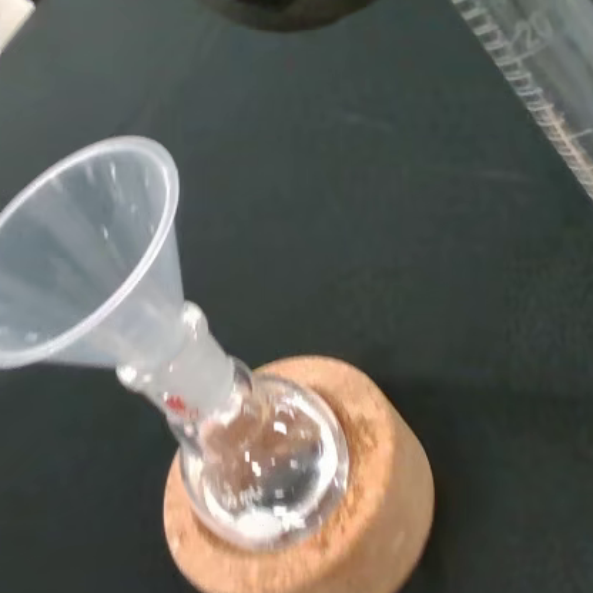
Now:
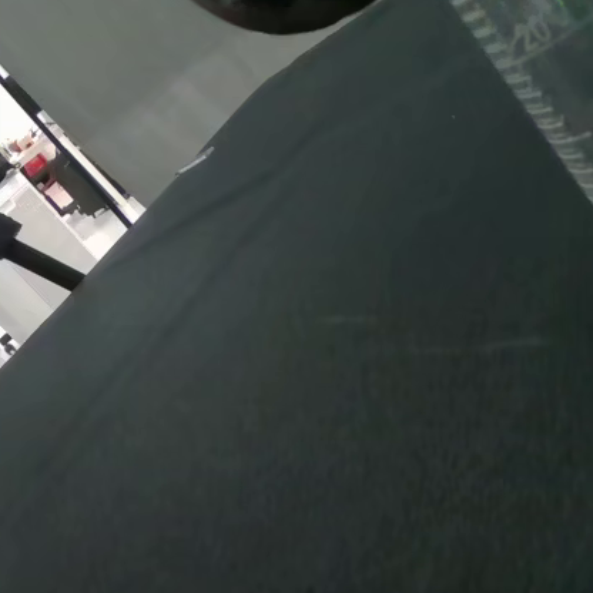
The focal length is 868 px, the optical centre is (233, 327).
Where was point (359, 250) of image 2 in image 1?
[370, 51]
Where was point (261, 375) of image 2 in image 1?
[290, 158]
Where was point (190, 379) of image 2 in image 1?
[217, 148]
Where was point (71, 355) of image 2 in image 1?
[68, 91]
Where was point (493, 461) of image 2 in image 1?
[488, 261]
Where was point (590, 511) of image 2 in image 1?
[551, 302]
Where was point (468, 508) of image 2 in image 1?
[470, 291]
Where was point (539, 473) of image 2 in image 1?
[519, 274]
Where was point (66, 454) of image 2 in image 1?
hidden
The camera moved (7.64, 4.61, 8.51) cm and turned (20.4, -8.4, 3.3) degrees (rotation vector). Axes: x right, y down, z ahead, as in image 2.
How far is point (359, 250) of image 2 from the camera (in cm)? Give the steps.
In image 1: (370, 51)
Lens distortion: small
Without the rotation = (370, 51) rotated by (-20.4, 8.4, -3.3) degrees = (488, 355)
Shift in x = 488 − 359 = 129 px
Pixels from centre = 488 − 233 = 255 px
Depth = (focal length × move right − pixels from centre × move ahead) ÷ shift = (868 × 7.64 − 255 × 8.51) ÷ 129 = (6631.52 − 2170.05) ÷ 129 = 4461.47 ÷ 129 = 34.6 cm
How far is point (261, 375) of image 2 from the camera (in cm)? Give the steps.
In image 1: (290, 158)
Lens distortion: small
Without the rotation = (290, 158) rotated by (-20.4, 8.4, -3.3) degrees = (420, 464)
Shift in x = 420 − 261 = 159 px
Pixels from centre = 420 − 233 = 187 px
Depth = (focal length × move right − pixels from centre × move ahead) ÷ shift = (868 × 7.64 − 187 × 8.51) ÷ 159 = (6631.52 − 1591.37) ÷ 159 = 5040.15 ÷ 159 = 31.7 cm
